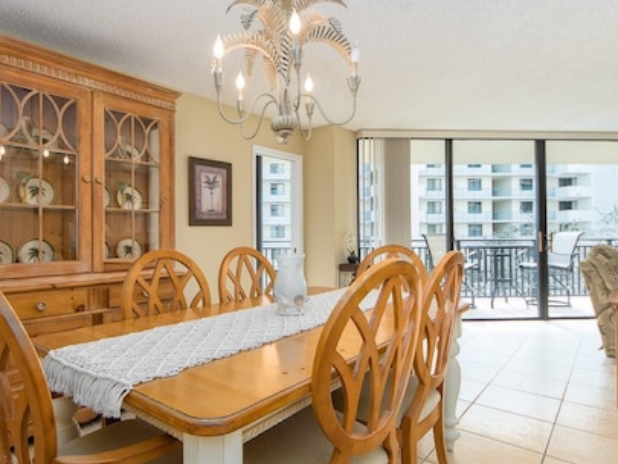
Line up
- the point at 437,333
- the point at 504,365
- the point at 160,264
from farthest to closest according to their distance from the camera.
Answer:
1. the point at 504,365
2. the point at 160,264
3. the point at 437,333

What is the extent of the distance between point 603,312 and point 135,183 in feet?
12.6

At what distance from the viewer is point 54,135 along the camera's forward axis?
227 cm

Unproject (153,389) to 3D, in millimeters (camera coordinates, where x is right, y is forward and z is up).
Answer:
(-389, 1014, -389)

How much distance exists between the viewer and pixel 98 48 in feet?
8.47

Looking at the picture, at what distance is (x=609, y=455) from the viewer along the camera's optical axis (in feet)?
7.25

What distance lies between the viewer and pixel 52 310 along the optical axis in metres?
2.09

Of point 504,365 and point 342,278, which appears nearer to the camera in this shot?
point 504,365

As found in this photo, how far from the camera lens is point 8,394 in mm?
946

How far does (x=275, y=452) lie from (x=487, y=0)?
2.32 metres

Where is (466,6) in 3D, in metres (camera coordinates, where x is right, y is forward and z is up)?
(0.83, 2.26, 1.21)

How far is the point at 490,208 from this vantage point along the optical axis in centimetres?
545

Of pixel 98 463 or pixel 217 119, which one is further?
pixel 217 119

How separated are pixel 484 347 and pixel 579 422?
1555mm

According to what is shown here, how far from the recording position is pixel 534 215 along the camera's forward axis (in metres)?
5.35

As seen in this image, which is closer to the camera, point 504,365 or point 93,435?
point 93,435

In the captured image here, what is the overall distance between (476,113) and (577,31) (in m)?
1.77

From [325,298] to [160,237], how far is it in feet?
4.19

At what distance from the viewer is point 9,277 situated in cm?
204

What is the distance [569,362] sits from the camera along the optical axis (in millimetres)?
3690

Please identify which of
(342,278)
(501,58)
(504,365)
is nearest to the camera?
(501,58)

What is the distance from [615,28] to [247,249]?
8.33 feet

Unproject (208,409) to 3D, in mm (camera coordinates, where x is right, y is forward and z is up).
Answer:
(-226, 912, -389)
